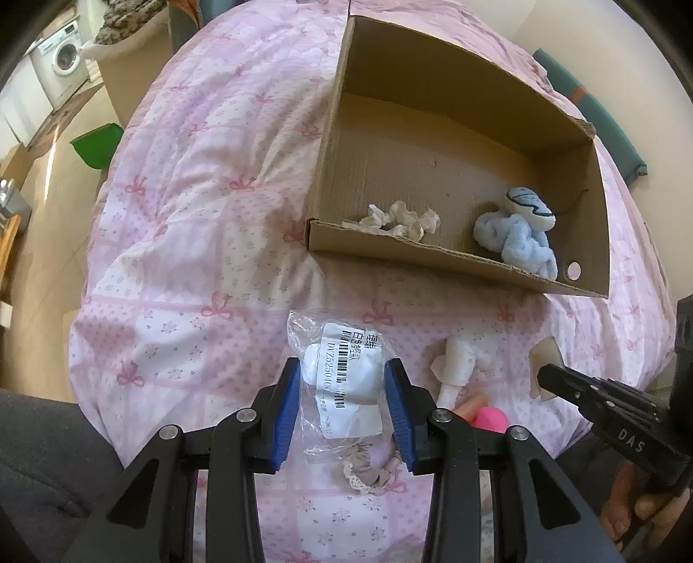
How far away from the viewer does the spot at (x=252, y=448) sit?

about 6.6 cm

How far back from the lens is the spot at (x=147, y=179)?

about 19.5 cm

Okay, the spot at (x=360, y=206) versus the spot at (x=284, y=378): which one's closer to the camera?

the spot at (x=284, y=378)

